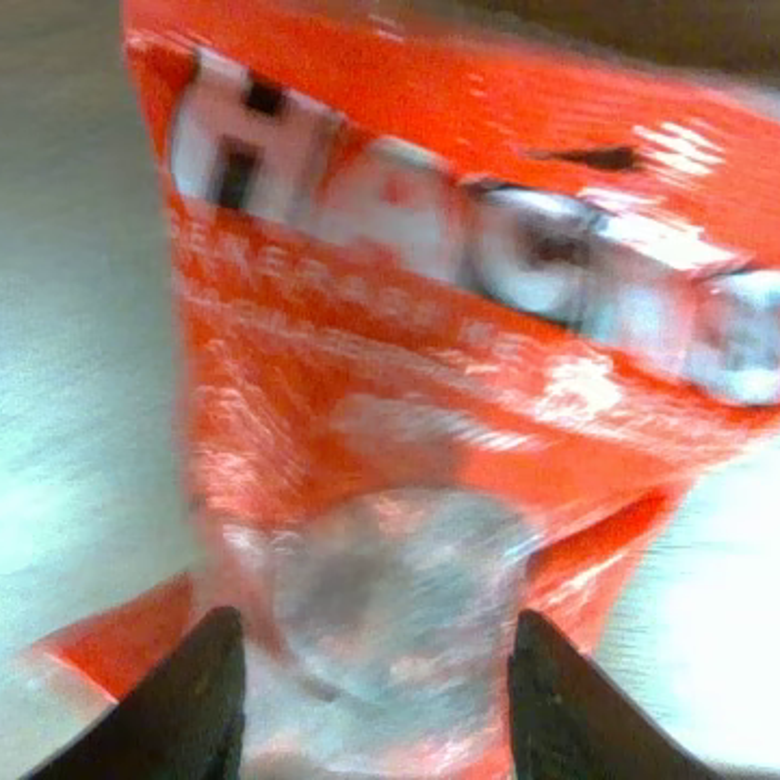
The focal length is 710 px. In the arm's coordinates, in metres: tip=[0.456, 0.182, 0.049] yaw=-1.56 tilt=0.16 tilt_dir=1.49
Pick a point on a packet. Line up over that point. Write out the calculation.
Packet: at (540, 271)
Spot straight below the gripper: (396, 538)
Error right in the image ≈ 0.019 m
Error up in the image ≈ 0.045 m
Image right, in the arm's axes = (cos(yaw), sin(yaw)) = (cos(-1.56), sin(-1.56)) = (0.011, -1.000)
Image up, in the arm's axes = (-sin(yaw), cos(yaw)) = (1.000, 0.011)
Move = error right · image right + error up · image up = 0.019 · (0.011, -1.000) + 0.045 · (1.000, 0.011) = (0.045, -0.019) m
Target = tip + move = (0.456, 0.182) + (0.045, -0.019) = (0.501, 0.163) m
Length of the move = √(0.045² + (-0.019)²) = 0.049 m
Lined up before moving (within 0.02 m)? 0.049 ≥ 0.02, so no
